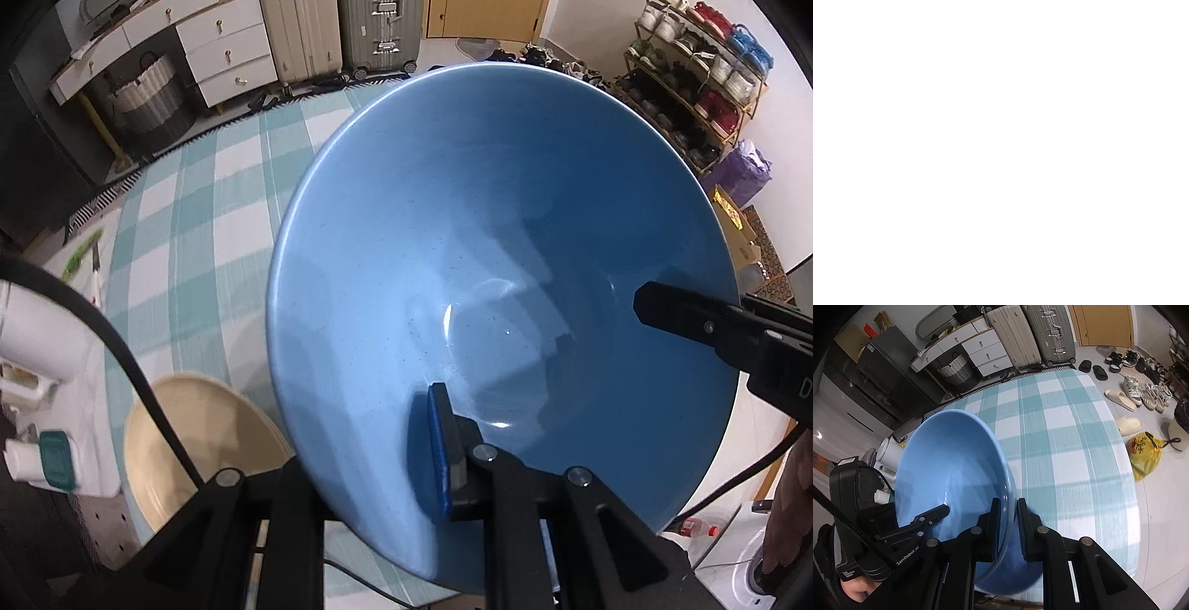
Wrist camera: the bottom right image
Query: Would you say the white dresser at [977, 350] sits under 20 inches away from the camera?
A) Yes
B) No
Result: B
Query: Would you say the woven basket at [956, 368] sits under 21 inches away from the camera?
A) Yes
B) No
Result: B
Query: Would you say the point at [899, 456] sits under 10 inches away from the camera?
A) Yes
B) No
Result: B
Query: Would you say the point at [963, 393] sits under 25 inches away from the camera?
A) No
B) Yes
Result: A
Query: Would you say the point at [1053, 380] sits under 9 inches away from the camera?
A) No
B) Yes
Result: A
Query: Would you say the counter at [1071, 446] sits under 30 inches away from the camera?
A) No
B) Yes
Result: B
